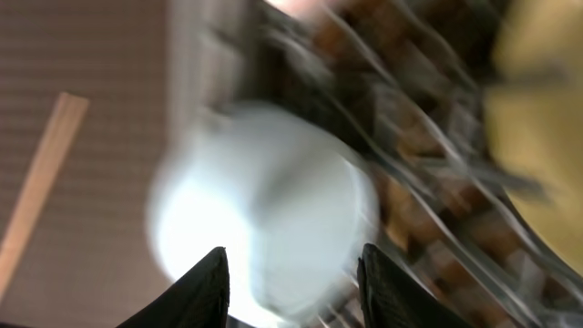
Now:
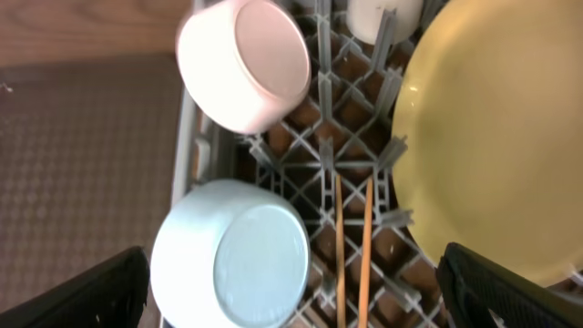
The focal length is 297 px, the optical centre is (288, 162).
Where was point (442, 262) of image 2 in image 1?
on the gripper
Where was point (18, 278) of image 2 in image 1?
[17, 196]
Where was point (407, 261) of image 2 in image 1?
[485, 223]
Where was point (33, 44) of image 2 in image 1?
out of view
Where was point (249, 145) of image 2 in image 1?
[285, 47]
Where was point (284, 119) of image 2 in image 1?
[341, 12]
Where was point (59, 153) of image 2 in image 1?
[30, 45]
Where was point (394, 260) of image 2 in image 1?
[466, 217]
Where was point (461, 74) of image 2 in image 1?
out of view
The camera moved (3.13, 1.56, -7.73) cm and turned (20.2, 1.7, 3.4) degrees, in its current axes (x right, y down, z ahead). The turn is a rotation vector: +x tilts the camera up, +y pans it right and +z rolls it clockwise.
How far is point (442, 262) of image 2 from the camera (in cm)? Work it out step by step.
Match in image 1: it moves with the camera, so can't triangulate
Estimated depth: about 9.5 cm
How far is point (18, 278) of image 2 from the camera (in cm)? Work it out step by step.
Match in image 1: (17, 196)
Lens distortion: small
Corrected for the turn = (17, 196) rotated by (-20.2, -1.7, -3.4) degrees = (-29, 335)
Parallax in y = 335 - 278 = 57 px
Pixels from centre = 335 - 162 = 173 px
Depth = (focal length * move down - pixels from centre * move ahead) / parallax = (297 * 1.56 - 173 * (-7.73)) / 57 = (463.32 - (-1337.29)) / 57 = 1800.61 / 57 = 31.6 cm
